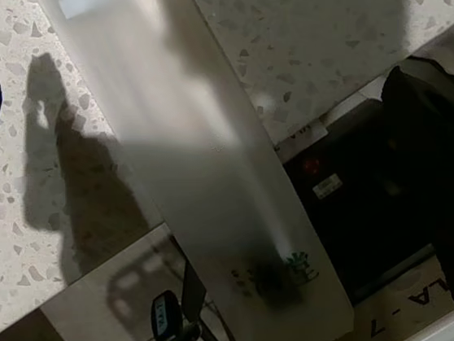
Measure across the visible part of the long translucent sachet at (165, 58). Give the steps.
True span ~ 4.0 cm
Opposite edges: (95, 98), (211, 33)
Apparent span = sqrt((211 - 95)**2 + (98 - 33)**2) = 133 px
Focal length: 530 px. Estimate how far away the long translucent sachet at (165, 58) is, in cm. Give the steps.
Distance from the camera = focal length * true span / apparent span = 530 * 4.0 / 133 = 15.9 cm
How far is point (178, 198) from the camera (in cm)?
15.4
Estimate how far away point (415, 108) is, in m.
0.11
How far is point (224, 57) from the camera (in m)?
0.15
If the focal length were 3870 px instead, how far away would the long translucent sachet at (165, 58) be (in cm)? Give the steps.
Distance from the camera = focal length * true span / apparent span = 3870 * 4.0 / 133 = 116.4 cm
